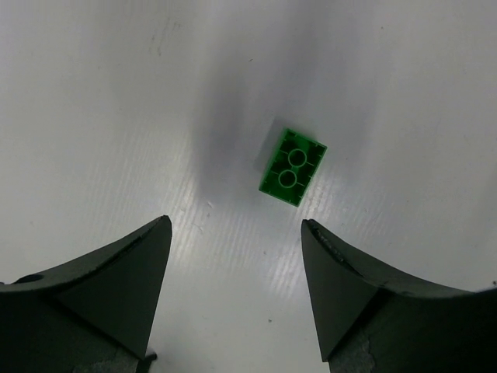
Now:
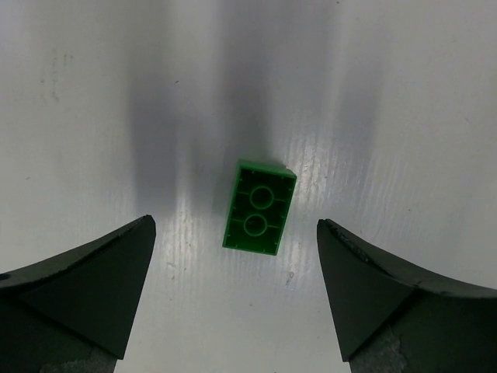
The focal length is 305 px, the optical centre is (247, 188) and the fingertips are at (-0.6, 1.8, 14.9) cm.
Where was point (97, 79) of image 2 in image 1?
[193, 46]
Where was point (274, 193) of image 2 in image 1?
[307, 156]
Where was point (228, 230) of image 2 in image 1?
[266, 177]
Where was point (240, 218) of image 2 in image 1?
[276, 171]
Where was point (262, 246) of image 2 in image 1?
[288, 197]
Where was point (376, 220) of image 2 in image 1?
[380, 202]
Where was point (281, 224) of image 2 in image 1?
[306, 184]
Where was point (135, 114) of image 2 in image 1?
[215, 77]
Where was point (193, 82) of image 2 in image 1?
[263, 63]
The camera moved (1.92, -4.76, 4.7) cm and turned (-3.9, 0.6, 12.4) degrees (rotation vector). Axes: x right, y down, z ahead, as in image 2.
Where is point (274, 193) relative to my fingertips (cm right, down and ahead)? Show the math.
Same point in image 1: (307, 156)
Lens distortion: small
Without the rotation = (307, 156) rotated by (3.9, -0.6, -12.4) degrees = (294, 123)
Disparity in y = 123 - 193 = -70 px
Pixels from centre = 123 - 188 = -65 px
Depth = (focal length * move down - pixels from centre * move ahead) / disparity = (305 * (-4.76) - (-65) * 4.7) / (-70) = (-1451.8 - (-305.5)) / (-70) = -1146.3 / (-70) = 16.4 cm
Right of the camera = (x - centre x) * depth / focal length = (274 - 247) * 16.4 / 305 = 1.5 cm
Down from the camera = (y - centre y) * depth / focal length = (193 - 188) * 16.4 / 305 = 0.3 cm
Offset = (right, down, depth) - fingertips = (1.5, 0.3, 16.4) - (-0.6, 1.8, 14.9) = (2.1, -1.5, 1.5) cm
Is that point where the fingertips would close? no
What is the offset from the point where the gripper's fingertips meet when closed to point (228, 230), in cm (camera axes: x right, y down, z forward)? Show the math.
Same point in image 1: (266, 177)
Lens distortion: small
Without the rotation = (266, 177) rotated by (3.9, -0.6, -12.4) degrees = (258, 153)
Disparity in y = 153 - 230 = -77 px
Pixels from centre = 153 - 188 = -35 px
Depth = (focal length * move down - pixels from centre * move ahead) / disparity = (305 * (-4.76) - (-35) * 4.7) / (-77) = (-1451.8 - (-164.5)) / (-77) = -1287.3 / (-77) = 16.7 cm
Right of the camera = (x - centre x) * depth / focal length = (228 - 247) * 16.7 / 305 = -1.0 cm
Down from the camera = (y - centre y) * depth / focal length = (230 - 188) * 16.7 / 305 = 2.3 cm
Offset = (right, down, depth) - fingertips = (-1.0, 2.3, 16.7) - (-0.6, 1.8, 14.9) = (-0.4, 0.5, 1.8) cm
Is that point where the fingertips would close? maybe
